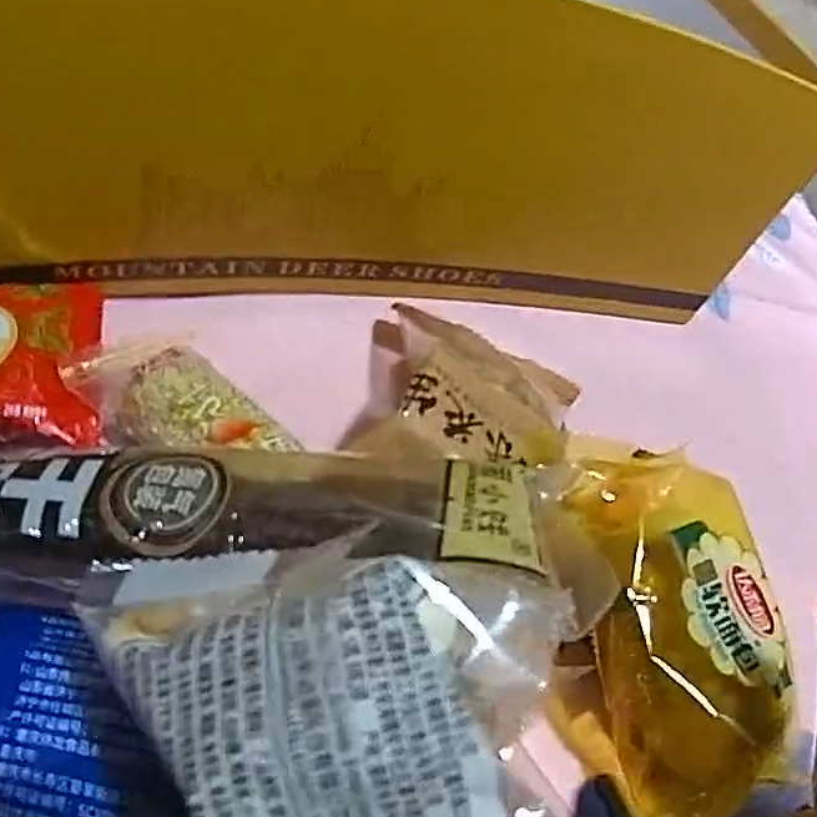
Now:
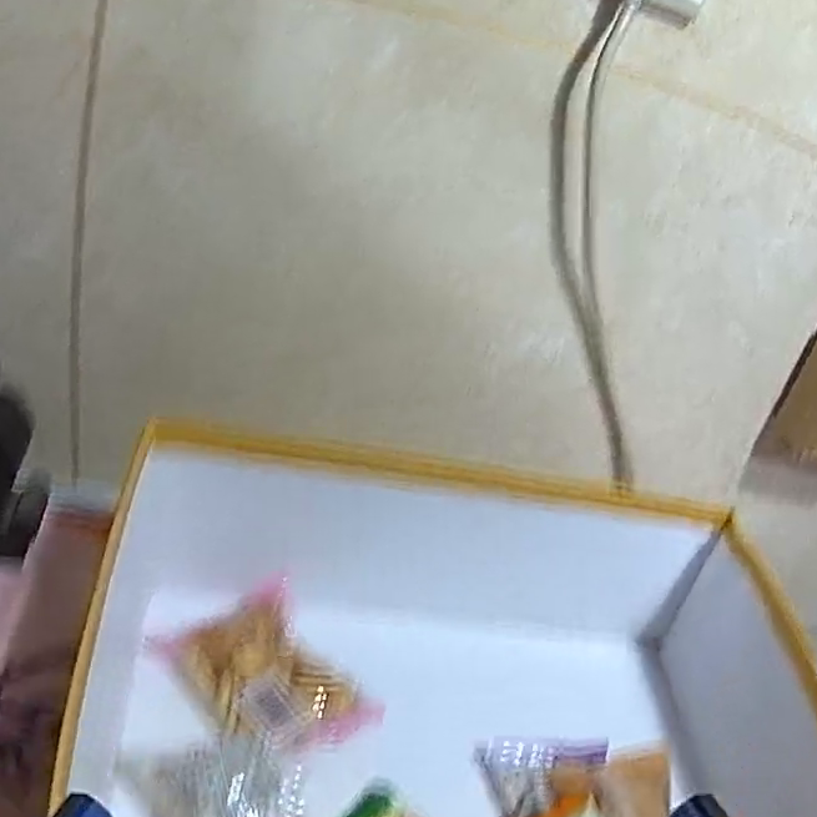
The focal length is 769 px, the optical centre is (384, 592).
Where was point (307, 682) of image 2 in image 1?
hidden
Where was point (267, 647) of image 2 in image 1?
hidden
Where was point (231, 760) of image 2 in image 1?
hidden
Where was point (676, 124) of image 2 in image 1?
out of view
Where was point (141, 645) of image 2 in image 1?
out of view
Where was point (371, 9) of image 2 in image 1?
out of view
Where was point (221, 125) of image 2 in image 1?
out of view
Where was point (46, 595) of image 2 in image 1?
out of view
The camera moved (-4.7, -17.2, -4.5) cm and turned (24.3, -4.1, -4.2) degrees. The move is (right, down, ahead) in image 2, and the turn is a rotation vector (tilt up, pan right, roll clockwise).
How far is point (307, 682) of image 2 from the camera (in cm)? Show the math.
In image 1: hidden, so can't triangulate
Depth by eye: about 37.3 cm
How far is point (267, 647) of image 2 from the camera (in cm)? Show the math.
In image 1: hidden, so can't triangulate
Depth by eye: about 37.9 cm
